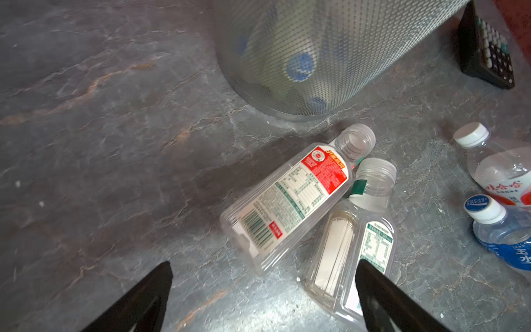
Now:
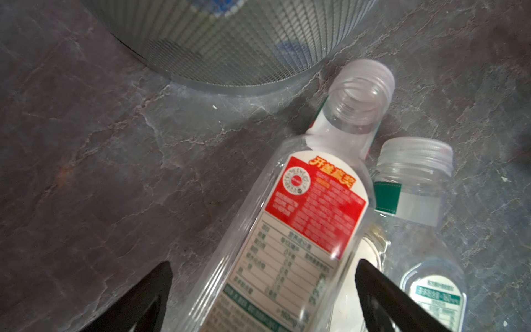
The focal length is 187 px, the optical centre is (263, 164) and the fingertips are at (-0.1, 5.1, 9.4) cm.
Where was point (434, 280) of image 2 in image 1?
[378, 224]
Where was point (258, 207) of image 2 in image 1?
[297, 160]
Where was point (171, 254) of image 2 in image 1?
[227, 196]
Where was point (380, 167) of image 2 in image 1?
[359, 173]
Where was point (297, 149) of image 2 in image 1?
[321, 145]
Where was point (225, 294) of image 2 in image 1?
[275, 185]
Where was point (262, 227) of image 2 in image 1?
[298, 167]
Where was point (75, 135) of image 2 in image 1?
[193, 118]
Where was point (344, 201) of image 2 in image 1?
[337, 172]
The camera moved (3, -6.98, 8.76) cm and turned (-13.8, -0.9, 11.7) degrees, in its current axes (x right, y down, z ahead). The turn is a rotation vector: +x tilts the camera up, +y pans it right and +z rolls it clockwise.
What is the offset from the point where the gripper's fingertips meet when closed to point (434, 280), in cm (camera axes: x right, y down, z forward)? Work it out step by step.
Match in image 1: (378, 224)
Lens distortion: small
With the camera's turn undone = (378, 224) rotated by (13.8, 0.9, -11.7) degrees = (383, 154)
Shift in y = 154 - 280 = -126 px
Pixels from centre = 154 - 164 = -10 px
Depth = (focal length * move down - pixels from centre * move ahead) / shift = (187 * (-6.98) - (-10) * 8.76) / (-126) = (-1305.26 - (-87.6)) / (-126) = -1217.66 / (-126) = 9.7 cm
Right of the camera: about 8.9 cm
Down from the camera: about 5.6 cm
Offset = (right, down, depth) - fingertips = (8.9, 5.6, 9.7) - (-0.1, 5.1, 9.4) = (9.0, 0.5, 0.3) cm
Would the fingertips close on that exact spot? no
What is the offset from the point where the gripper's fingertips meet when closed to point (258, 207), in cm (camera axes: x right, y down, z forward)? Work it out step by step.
Match in image 1: (297, 160)
Lens distortion: small
With the camera's turn undone = (297, 160) rotated by (13.8, 0.9, -11.7) degrees = (295, 106)
Shift in y = 106 - 207 = -101 px
Pixels from centre = 106 - 164 = -58 px
Depth = (focal length * move down - pixels from centre * move ahead) / shift = (187 * (-6.98) - (-58) * 8.76) / (-101) = (-1305.26 - (-508.08)) / (-101) = -797.18 / (-101) = 7.9 cm
Right of the camera = (x - centre x) * depth / focal length = (258 - 263) * 7.9 / 187 = -0.2 cm
Down from the camera = (y - centre y) * depth / focal length = (207 - 164) * 7.9 / 187 = 1.8 cm
Offset = (right, down, depth) - fingertips = (-0.2, 1.8, 7.9) - (-0.1, 5.1, 9.4) = (-0.1, -3.3, -1.5) cm
Would the fingertips close on that exact spot? no
